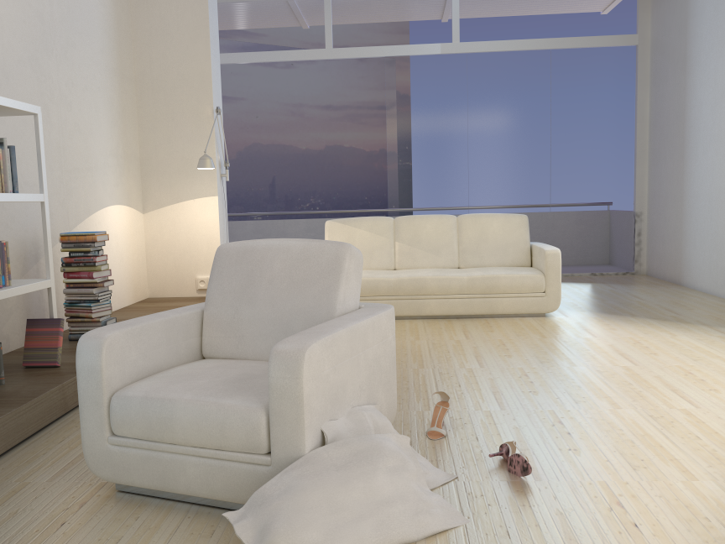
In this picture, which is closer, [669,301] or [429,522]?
[429,522]

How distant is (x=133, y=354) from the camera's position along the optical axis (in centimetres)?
269

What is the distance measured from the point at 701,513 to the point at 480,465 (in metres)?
0.77

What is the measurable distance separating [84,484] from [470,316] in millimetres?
4074

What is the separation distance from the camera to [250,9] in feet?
31.7

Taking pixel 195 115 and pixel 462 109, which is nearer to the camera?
pixel 195 115

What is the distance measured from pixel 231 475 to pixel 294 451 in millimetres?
260

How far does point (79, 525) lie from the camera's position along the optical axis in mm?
2338

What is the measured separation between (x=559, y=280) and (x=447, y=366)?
6.82 ft

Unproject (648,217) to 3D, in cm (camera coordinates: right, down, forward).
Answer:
(345, -66, 910)

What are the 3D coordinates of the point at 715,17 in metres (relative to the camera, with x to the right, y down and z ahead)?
(3.31, -2.39, 7.13)

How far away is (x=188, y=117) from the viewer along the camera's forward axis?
6751 millimetres

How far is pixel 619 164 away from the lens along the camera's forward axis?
9146 mm

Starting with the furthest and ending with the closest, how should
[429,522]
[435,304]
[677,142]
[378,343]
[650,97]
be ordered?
1. [650,97]
2. [677,142]
3. [435,304]
4. [378,343]
5. [429,522]

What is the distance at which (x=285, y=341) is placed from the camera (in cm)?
234

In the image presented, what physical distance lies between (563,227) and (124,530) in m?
7.78

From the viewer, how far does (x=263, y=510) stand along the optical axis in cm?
211

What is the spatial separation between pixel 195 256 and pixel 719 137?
16.4ft

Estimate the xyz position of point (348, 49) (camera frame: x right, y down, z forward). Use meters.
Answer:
(-0.17, -2.72, 9.15)

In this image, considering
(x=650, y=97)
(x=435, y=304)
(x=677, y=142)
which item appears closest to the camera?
(x=435, y=304)

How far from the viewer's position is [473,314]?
6230mm

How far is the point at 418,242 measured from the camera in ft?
22.2

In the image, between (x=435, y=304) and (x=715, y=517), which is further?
(x=435, y=304)
